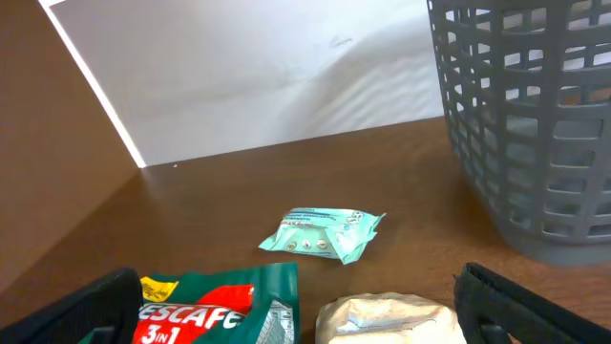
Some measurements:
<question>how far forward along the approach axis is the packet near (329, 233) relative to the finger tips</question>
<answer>185 mm</answer>
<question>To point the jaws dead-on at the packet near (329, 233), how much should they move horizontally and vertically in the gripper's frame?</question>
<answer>right by 23 mm, then down by 122 mm</answer>
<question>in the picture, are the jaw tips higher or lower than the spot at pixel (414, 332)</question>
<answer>higher</answer>
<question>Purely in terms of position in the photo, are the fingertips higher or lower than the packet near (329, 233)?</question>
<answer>lower</answer>
